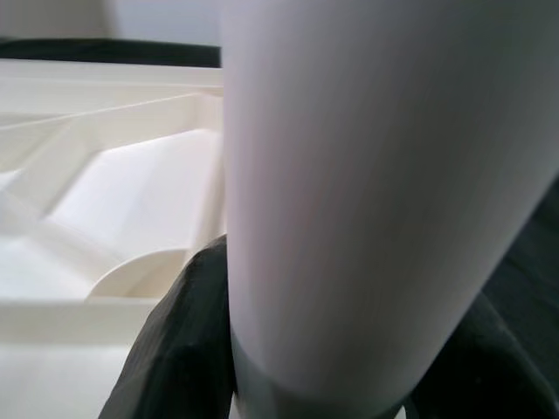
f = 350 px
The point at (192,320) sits 0.06 meters from the camera.
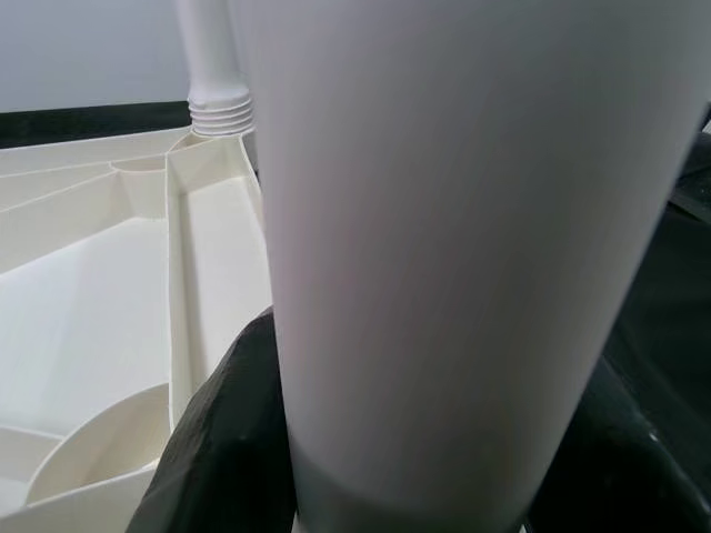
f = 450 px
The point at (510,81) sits 0.04 meters from the camera.
